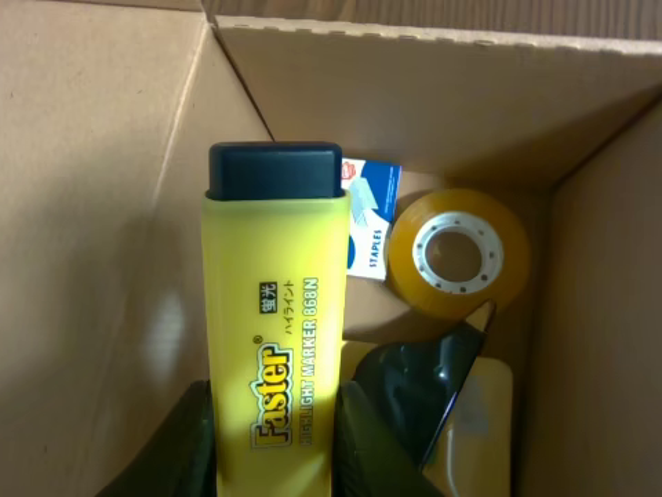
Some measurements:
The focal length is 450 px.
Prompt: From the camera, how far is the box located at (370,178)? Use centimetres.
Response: The depth is 20.3 cm.

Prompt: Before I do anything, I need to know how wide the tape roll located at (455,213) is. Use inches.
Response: 2.3 in, roughly.

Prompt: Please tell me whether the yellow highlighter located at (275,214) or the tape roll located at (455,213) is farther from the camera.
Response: That's the tape roll.

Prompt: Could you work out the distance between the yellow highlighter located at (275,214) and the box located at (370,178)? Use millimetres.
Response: Looks like 141 mm.

